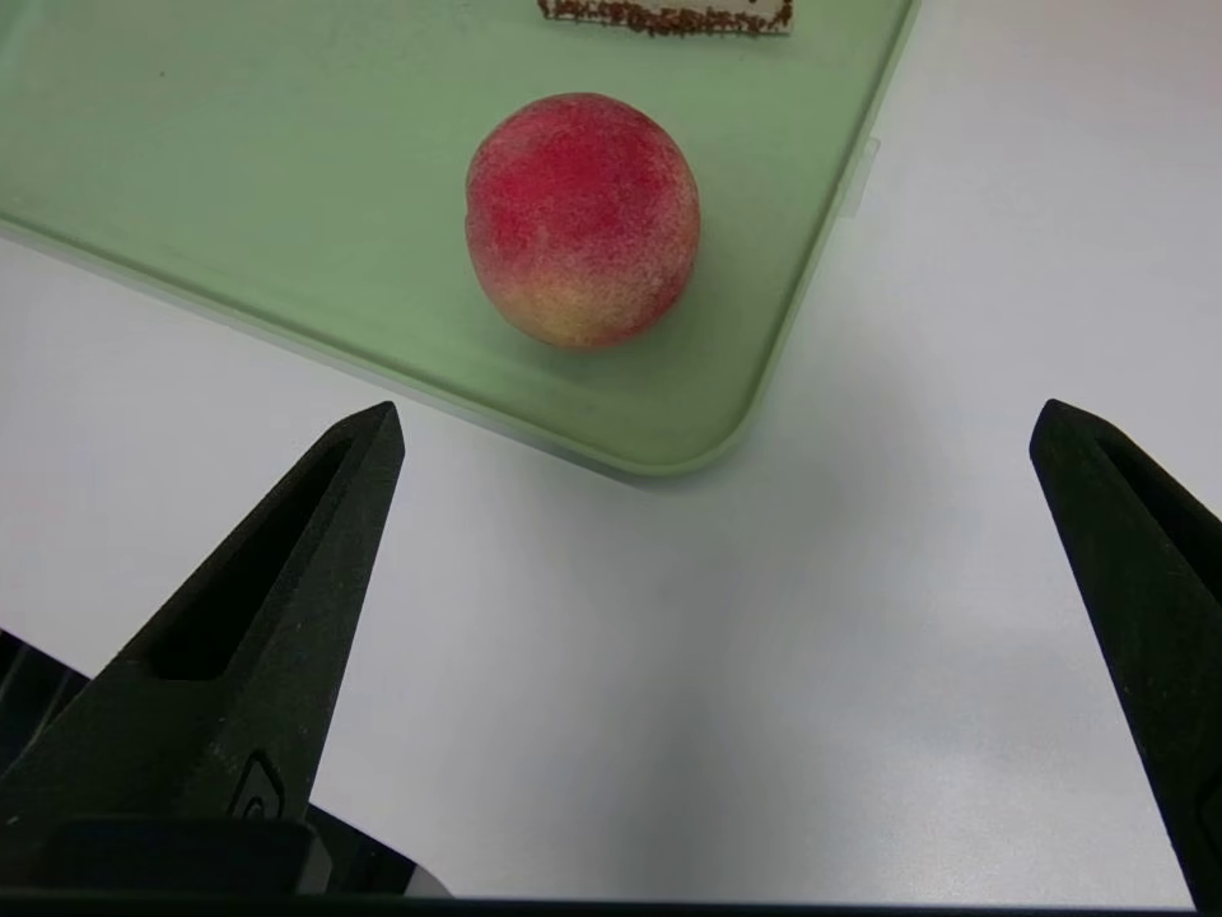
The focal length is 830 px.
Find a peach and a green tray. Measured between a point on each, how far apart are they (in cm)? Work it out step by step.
Peach: pixel (582, 192), depth ≈ 22.3 cm
Green tray: pixel (220, 142), depth ≈ 33.4 cm
Gap in the image plane ≈ 16.6 cm
Depth gap = 33.4 - 22.3 = 11.1 cm
Straight-line distance = sqrt(gap in the image plane^2 + depth gap^2) = sqrt(16.6^2 + 11.1^2) = 20.0 cm
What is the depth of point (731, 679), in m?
0.26
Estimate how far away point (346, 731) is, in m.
0.28
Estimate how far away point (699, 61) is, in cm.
30.1
